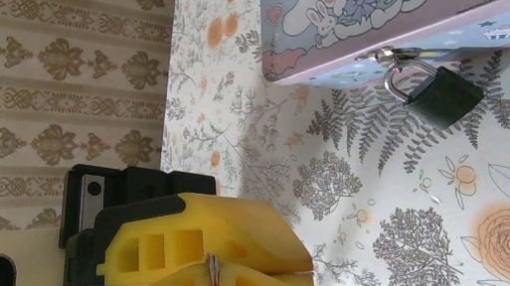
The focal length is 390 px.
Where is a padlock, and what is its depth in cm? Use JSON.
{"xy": [446, 96], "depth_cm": 21.7}
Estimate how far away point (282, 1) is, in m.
0.268
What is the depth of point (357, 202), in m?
0.295
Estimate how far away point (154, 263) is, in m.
0.116
